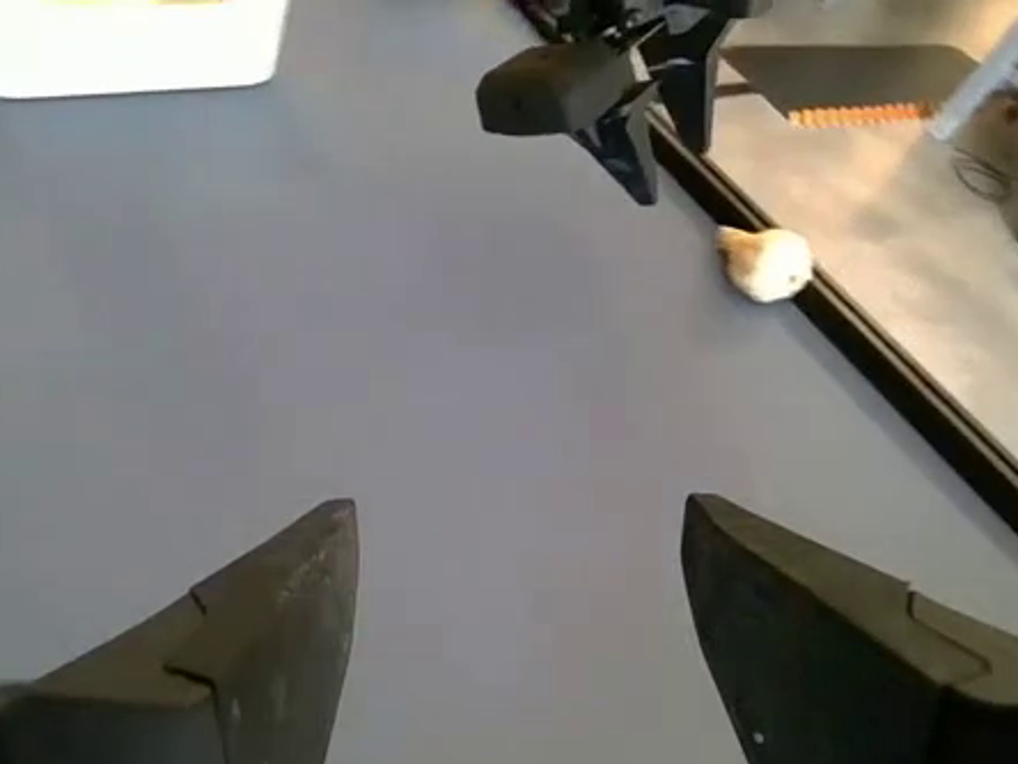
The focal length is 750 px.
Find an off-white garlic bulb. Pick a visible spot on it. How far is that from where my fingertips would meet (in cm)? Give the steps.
Where the fingertips would meet: at (516, 539), depth: about 10.9 cm
Off-white garlic bulb: at (771, 260), depth: about 44.3 cm
Ahead = object depth - fingertip depth = 44.3 - 10.9 = 33.4 cm
Right of the fingertips: about 18.5 cm
Down from the fingertips: about -10.9 cm
Total distance = sqrt(ahead^2 + right^2 + down^2) = sqrt(33.4^2 + 18.5^2 + (-10.9)^2) = 39.7 cm
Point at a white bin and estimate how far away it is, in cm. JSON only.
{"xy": [42, 47], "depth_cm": 40.6}
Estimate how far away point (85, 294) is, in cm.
36.1
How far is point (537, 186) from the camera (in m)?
0.494
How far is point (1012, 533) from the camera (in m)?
0.400
